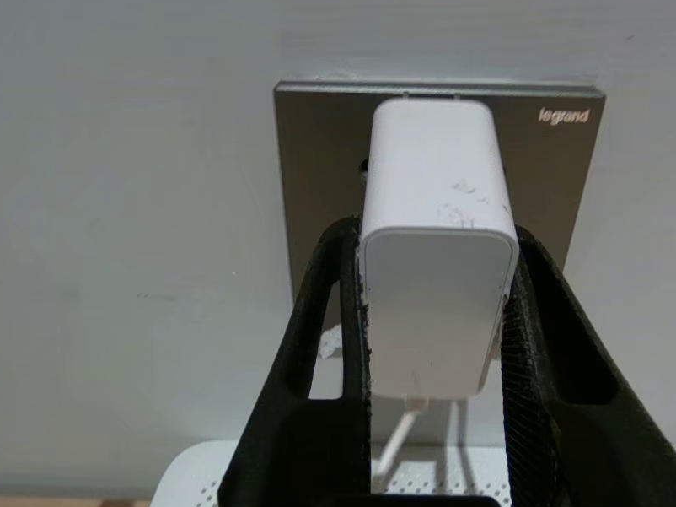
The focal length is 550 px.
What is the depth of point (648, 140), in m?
0.153
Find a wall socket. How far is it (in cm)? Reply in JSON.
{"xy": [320, 159], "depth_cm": 14.8}
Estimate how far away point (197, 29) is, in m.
0.139
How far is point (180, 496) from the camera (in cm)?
21.5
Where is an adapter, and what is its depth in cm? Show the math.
Pixel: (434, 285)
Edge pixels: (359, 248), (517, 248)
Span in pixels = 517 - 359 = 158 px
Actual span ≈ 3.0 cm
Distance from the camera = focal length * actual span / span in pixels = 550 * 3.0 / 158 = 10.4 cm
